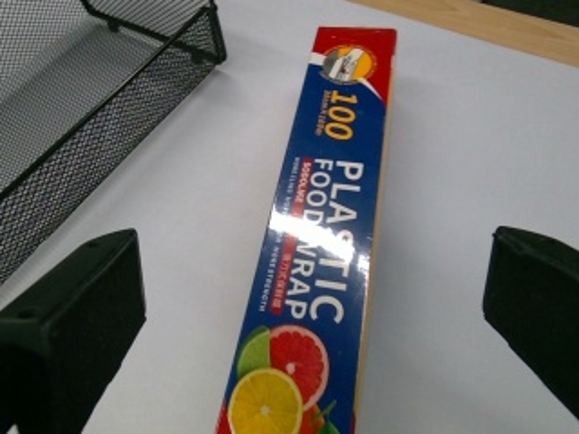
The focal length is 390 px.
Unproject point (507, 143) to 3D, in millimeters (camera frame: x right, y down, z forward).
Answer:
(149, -50, 273)

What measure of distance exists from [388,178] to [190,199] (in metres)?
0.135

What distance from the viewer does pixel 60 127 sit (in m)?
0.312

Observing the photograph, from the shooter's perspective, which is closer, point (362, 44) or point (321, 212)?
point (321, 212)

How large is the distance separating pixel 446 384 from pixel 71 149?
250 millimetres

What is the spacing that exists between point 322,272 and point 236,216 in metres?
0.100

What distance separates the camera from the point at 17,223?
8.91 inches

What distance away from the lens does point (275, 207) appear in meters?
0.198

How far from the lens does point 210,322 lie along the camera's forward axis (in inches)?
8.96

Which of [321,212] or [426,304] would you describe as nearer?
[321,212]

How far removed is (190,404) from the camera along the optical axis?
20.7 centimetres

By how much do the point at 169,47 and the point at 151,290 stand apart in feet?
0.524

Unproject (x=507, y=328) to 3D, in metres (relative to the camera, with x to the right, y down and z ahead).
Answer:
(0.049, 0.025, 0.089)

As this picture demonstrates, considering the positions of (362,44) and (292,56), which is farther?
(292,56)

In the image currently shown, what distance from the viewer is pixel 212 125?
301 millimetres

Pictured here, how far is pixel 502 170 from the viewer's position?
10.35 inches

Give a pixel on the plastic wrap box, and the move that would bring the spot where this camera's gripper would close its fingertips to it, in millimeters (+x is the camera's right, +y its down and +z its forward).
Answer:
(321, 263), offset (9, 15, 69)

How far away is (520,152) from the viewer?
26.8cm
